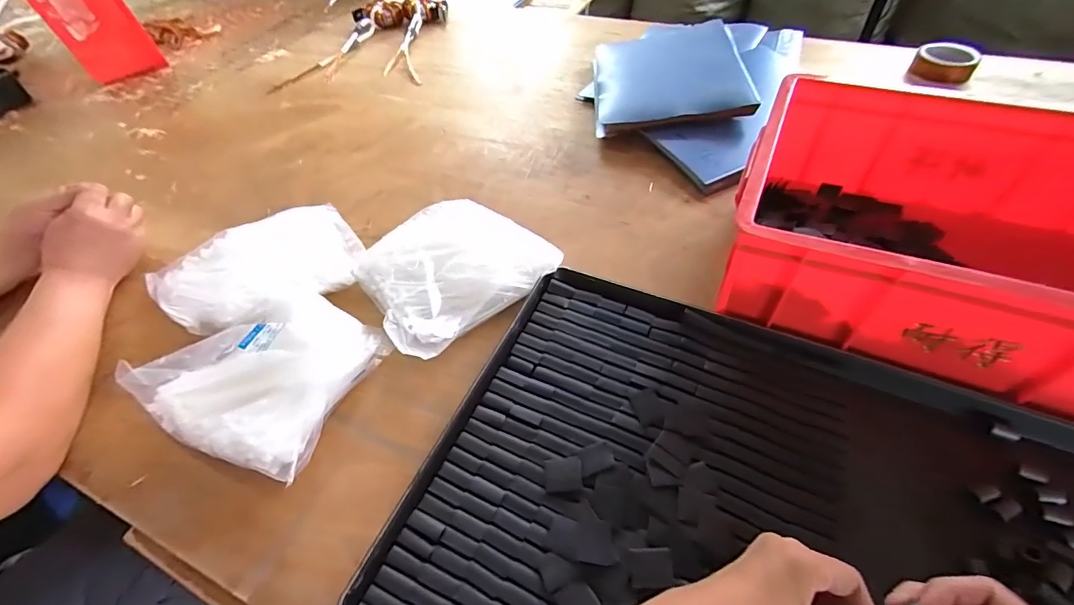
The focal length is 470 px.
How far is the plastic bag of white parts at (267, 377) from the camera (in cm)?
48.0
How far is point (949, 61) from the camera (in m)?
0.712
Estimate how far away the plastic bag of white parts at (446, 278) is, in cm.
55.1
